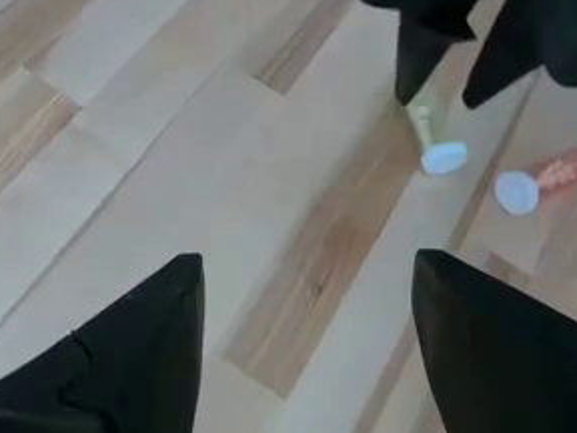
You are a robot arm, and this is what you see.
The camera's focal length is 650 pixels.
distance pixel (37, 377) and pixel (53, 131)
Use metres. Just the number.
0.306
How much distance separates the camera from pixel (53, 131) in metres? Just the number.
0.345
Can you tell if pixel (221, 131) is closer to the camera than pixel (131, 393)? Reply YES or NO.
NO
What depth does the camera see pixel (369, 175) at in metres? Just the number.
0.385
